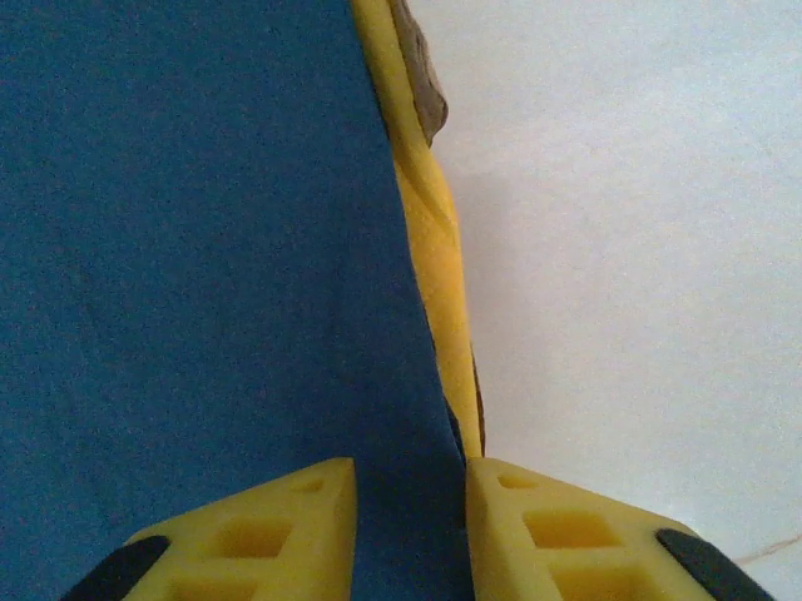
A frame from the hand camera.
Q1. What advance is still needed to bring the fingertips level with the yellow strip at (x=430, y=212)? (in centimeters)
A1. About 2.0 centimeters.

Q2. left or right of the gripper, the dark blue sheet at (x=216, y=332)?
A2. Left.

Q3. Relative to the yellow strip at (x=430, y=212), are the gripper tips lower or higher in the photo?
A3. Lower.

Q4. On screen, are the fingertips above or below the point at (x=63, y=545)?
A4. Above.

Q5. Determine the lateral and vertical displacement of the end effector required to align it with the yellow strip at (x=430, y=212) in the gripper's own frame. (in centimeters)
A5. Right: 0.4 centimeters / up: 4.7 centimeters.

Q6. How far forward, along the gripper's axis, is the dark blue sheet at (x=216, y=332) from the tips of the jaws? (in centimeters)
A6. About 4.1 centimeters.

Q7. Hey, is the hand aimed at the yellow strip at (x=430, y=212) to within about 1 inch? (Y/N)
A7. N.

